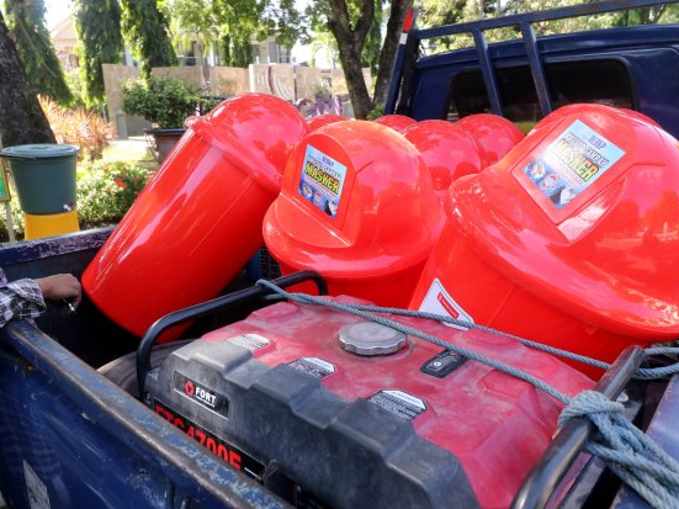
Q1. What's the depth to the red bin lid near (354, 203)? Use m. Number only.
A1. 1.58

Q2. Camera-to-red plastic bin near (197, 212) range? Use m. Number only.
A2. 1.89

